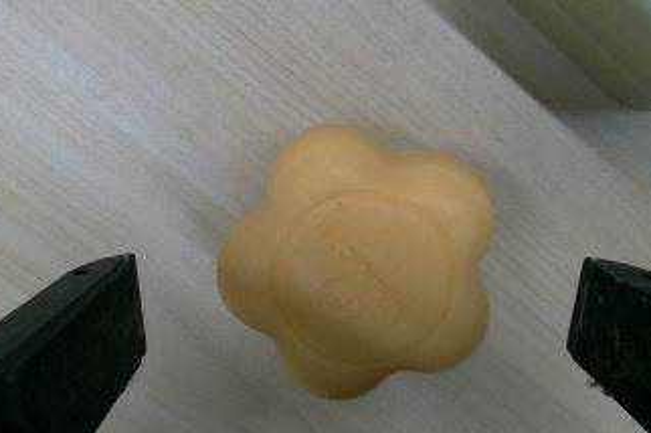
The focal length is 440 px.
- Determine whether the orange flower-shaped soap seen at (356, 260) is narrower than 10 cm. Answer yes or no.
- yes
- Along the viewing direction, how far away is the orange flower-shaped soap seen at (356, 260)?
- about 0.094 m
